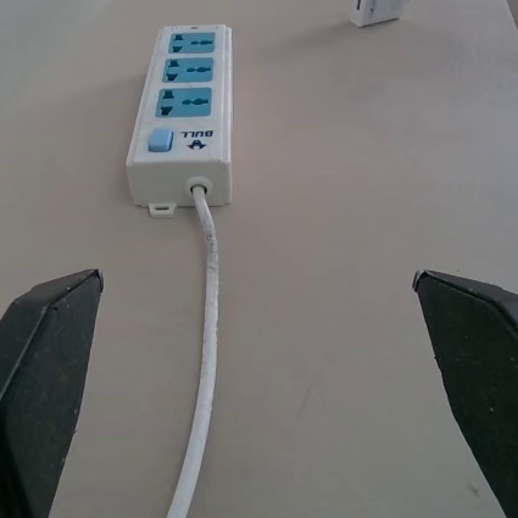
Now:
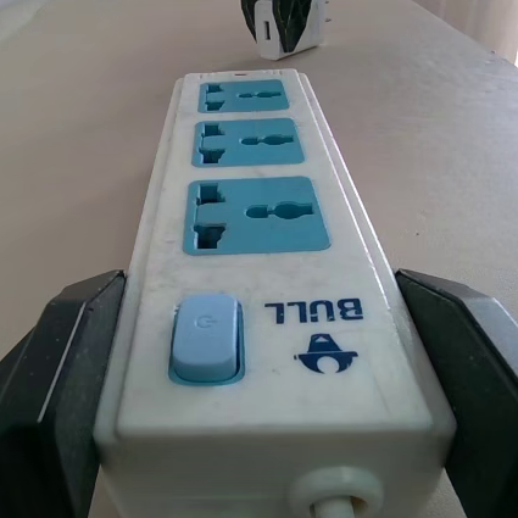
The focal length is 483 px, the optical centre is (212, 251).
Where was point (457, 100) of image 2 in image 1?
[473, 89]
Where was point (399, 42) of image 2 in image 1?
[461, 27]
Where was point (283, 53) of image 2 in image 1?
[365, 21]
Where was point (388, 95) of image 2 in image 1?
[428, 75]
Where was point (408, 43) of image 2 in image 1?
[468, 30]
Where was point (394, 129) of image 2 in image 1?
[418, 103]
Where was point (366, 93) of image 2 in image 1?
[414, 70]
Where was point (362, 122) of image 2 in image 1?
[400, 93]
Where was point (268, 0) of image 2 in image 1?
out of view
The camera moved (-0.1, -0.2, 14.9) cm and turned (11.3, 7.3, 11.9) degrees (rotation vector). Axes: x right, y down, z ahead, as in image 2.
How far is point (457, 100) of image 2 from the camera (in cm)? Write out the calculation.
In image 1: (473, 89)
Lens distortion: small
With the camera's turn undone = (473, 89) rotated by (-11.3, -7.3, -11.9) degrees = (363, 156)
Disparity in x = 363 − 457 = -94 px
Pixels from centre = 363 − 212 = 151 px
Depth = (focal length × move right − pixels from centre × move ahead) ÷ disparity = (483 × (-0.1) − 151 × 14.9) ÷ (-94) = (-48.3 − 2249.9) ÷ (-94) = -2298.2 ÷ (-94) = 24.4 cm
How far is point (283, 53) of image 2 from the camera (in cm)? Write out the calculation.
In image 1: (365, 21)
Lens distortion: small
With the camera's turn undone = (365, 21) rotated by (-11.3, -7.3, -11.9) degrees = (255, 115)
Disparity in y = 115 − 53 = 62 px
Pixels from centre = 115 − 251 = -136 px
Depth = (focal length × move down − pixels from centre × move ahead) ÷ disparity = (483 × (-0.2) − (-136) × 14.9) ÷ 62 = (-96.6 − (-2026.4)) ÷ 62 = 1929.8 ÷ 62 = 31.1 cm
